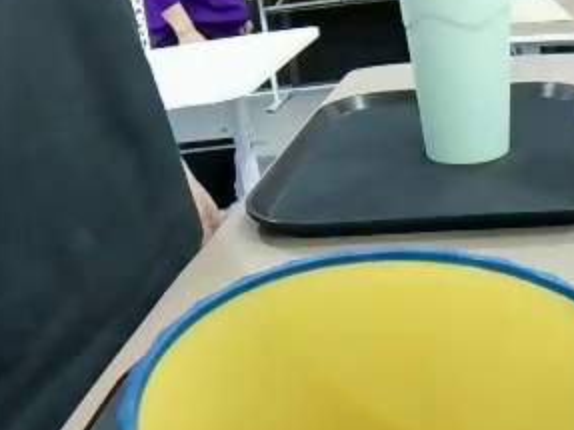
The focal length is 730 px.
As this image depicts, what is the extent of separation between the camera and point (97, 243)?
405 millimetres

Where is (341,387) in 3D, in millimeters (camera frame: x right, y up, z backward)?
(9, -30, -126)

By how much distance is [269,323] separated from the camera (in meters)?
0.119

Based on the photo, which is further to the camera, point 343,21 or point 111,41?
point 343,21

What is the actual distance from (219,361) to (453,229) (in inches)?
13.01

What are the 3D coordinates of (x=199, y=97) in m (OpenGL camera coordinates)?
(-0.124, 0.163, -0.996)

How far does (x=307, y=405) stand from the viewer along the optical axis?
0.409ft

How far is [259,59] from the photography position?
120.2cm

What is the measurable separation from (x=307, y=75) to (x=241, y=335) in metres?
4.616

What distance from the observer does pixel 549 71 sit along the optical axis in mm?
794

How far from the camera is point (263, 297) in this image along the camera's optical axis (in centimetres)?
11.8

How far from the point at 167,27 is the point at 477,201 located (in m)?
1.959

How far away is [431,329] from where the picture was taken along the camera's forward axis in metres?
0.121

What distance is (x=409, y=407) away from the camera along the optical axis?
0.415ft

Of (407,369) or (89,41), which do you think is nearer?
(407,369)

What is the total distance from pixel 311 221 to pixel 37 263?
17.1 centimetres

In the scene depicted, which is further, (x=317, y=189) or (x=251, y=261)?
(x=317, y=189)

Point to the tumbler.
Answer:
(455,51)
